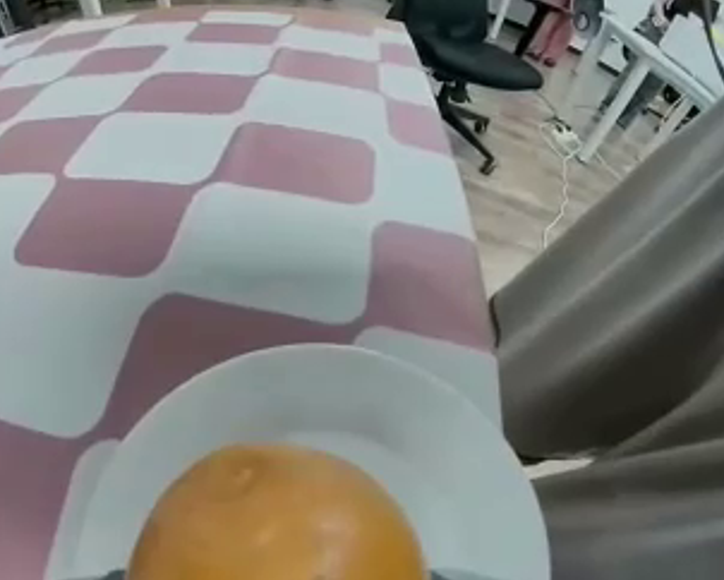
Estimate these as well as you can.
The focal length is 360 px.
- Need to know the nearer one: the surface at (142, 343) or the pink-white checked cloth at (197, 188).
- The surface at (142, 343)
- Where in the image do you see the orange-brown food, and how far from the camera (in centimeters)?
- (281, 559), 6.2cm
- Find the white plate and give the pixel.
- (461, 423)
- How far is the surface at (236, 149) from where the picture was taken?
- 20.0cm
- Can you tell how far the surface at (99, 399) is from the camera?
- 10.3cm
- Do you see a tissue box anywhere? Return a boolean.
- False
